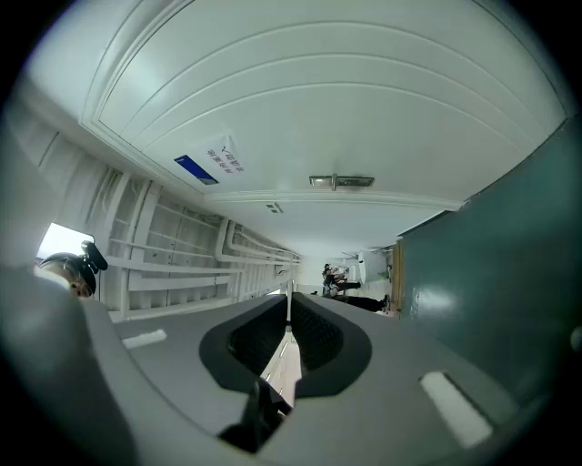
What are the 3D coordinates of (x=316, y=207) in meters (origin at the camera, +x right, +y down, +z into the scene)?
(0.192, -0.168, 1.032)

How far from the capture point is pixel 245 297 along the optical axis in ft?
7.56

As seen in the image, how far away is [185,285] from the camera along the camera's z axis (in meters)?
1.10

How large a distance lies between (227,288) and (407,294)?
7.974 feet

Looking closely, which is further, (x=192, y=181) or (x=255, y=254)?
(x=255, y=254)

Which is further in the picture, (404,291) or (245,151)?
(404,291)

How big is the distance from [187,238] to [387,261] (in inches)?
130.54

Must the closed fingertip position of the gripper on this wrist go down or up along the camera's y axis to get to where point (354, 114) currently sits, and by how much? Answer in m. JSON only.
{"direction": "up", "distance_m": 0.396}

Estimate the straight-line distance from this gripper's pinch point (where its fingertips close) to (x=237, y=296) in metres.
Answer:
2.35

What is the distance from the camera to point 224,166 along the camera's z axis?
62.5cm

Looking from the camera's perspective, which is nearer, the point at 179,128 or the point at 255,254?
the point at 179,128

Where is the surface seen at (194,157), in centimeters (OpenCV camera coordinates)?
(-48.4, -35.7, 55.2)

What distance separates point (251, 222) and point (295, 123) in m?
1.41

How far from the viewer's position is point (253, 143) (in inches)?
18.81

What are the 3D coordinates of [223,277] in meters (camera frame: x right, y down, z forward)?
(-0.905, 0.624, 1.655)

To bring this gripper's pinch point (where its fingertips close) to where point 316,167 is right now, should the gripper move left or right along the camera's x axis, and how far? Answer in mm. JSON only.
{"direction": "right", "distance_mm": 122}

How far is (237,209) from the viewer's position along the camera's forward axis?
1254 millimetres

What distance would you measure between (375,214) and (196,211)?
1.82 m

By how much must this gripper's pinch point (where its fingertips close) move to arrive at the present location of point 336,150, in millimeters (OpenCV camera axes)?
(183, -363, 373)

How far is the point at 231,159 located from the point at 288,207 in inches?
23.74

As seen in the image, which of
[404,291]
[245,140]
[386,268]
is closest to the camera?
[245,140]

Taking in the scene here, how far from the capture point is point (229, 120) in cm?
36.9

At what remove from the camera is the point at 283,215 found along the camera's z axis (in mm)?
1273

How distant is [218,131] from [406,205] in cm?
111.3

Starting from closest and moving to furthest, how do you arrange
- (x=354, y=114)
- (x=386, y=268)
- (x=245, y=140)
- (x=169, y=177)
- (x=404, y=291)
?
(x=354, y=114), (x=245, y=140), (x=169, y=177), (x=404, y=291), (x=386, y=268)

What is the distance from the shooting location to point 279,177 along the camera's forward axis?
2.307ft

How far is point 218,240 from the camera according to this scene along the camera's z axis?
1.48m
